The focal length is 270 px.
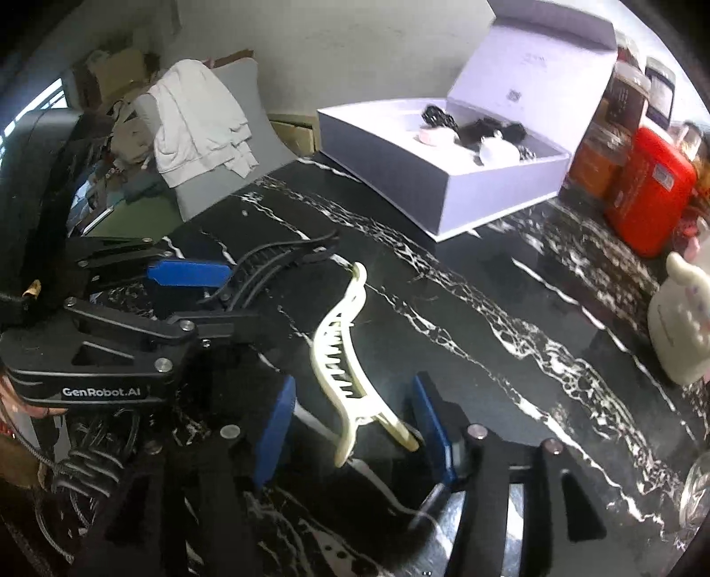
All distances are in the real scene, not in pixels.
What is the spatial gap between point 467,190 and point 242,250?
0.182 m

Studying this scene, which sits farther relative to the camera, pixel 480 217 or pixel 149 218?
pixel 149 218

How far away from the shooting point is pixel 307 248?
193mm

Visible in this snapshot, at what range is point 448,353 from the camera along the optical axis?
147 mm

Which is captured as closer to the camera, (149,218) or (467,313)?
(467,313)

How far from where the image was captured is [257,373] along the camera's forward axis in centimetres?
14.6

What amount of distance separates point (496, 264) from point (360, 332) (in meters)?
0.118

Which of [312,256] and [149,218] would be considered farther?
[149,218]

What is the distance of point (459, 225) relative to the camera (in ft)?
0.664

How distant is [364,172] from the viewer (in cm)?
25.0

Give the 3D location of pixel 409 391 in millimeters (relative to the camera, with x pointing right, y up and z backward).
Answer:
(30, -44, -136)

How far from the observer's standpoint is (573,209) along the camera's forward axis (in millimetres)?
237

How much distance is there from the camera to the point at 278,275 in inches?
7.43

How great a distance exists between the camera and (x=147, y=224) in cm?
70.8

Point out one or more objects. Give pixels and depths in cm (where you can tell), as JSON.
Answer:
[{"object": "box lid", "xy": [542, 58]}, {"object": "cream hair clip", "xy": [342, 355], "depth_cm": 13.4}, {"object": "black clip", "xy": [275, 258], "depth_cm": 17.7}]

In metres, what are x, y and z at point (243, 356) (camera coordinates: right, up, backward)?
(-0.065, -0.029, -0.153)

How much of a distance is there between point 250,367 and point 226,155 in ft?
2.738

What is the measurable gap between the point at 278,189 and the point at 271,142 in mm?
727
